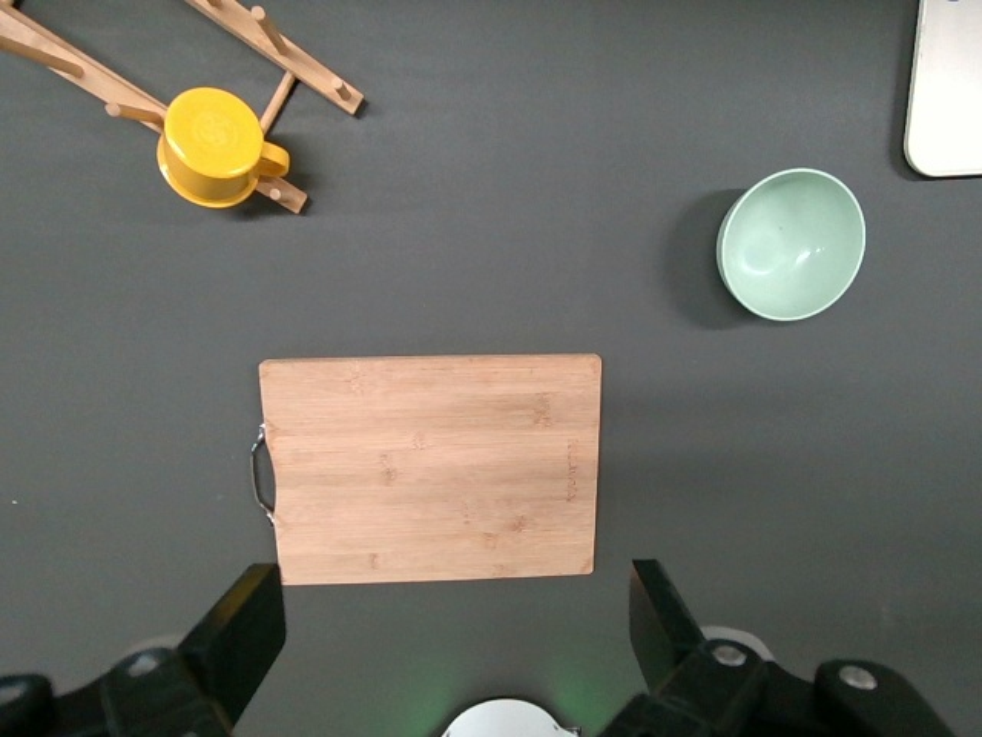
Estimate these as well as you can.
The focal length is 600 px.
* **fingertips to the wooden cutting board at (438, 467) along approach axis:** 0.435 meters.
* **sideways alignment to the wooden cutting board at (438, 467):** Left: 0.049 meters.
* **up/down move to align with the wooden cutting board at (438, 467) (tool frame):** Down: 0.070 meters.
